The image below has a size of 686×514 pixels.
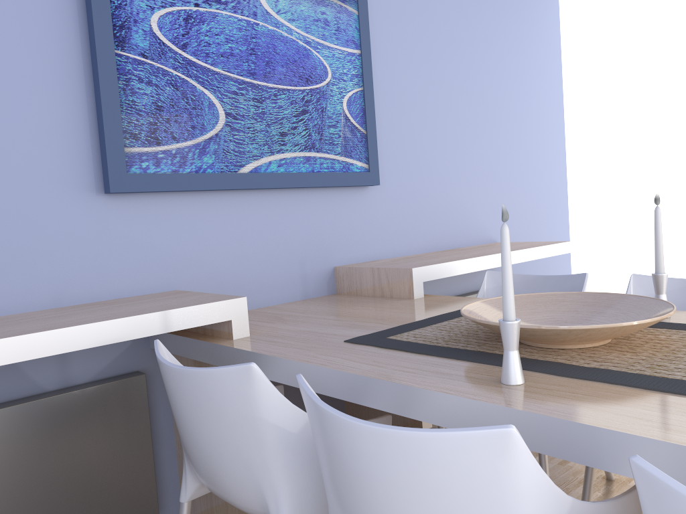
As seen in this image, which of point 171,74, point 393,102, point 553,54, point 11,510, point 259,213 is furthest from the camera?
point 553,54

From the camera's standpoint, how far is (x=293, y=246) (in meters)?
2.51

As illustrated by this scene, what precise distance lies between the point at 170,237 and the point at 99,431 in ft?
2.26

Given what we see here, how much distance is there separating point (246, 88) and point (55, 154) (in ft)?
2.42

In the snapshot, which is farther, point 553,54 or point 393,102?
point 553,54

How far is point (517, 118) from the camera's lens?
3.67 metres

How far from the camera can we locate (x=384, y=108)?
288 cm

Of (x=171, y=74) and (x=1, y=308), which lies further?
(x=171, y=74)

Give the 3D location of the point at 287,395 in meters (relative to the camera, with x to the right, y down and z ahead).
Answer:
(-0.23, 0.58, 2.49)

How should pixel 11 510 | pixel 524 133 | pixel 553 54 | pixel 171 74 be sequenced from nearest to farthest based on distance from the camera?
pixel 11 510 < pixel 171 74 < pixel 524 133 < pixel 553 54

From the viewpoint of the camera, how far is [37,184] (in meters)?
1.84

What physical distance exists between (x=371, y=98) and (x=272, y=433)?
6.18 ft

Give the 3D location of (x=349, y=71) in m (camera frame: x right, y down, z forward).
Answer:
(0.03, -0.82, 2.63)

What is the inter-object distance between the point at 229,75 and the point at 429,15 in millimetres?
1376

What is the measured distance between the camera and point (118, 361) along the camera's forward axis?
201 cm

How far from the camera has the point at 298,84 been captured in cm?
244

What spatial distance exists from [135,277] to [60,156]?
46 cm

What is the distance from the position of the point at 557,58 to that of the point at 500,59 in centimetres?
71

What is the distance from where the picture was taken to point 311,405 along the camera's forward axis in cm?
97

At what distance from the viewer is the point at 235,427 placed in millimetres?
1210

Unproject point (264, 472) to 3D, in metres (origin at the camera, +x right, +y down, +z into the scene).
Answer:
(-0.16, 0.44, 1.21)

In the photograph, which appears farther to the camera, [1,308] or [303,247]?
[303,247]

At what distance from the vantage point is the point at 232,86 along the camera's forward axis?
7.31ft
